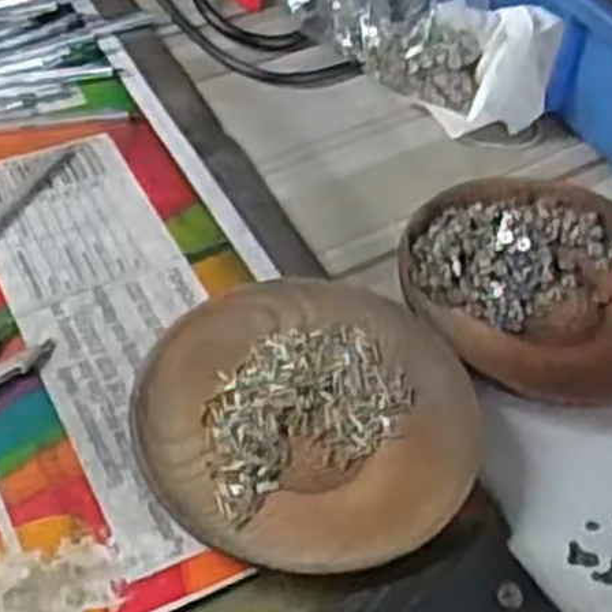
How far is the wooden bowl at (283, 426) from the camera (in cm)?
36.6
